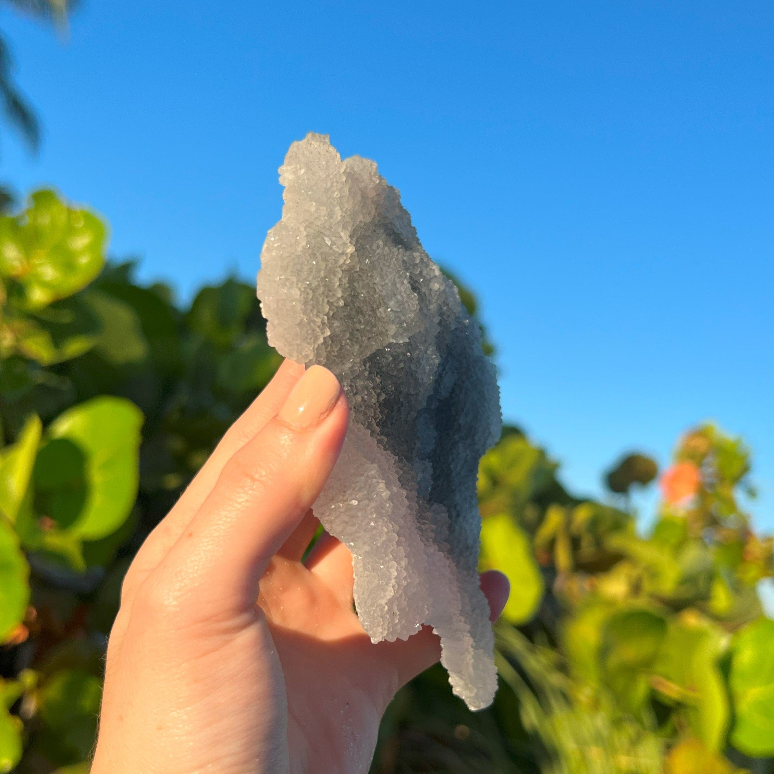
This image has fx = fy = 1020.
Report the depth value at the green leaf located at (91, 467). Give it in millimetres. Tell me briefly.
Estimated at 787 mm.
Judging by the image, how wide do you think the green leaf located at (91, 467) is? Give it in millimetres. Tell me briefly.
Looks like 110 mm.
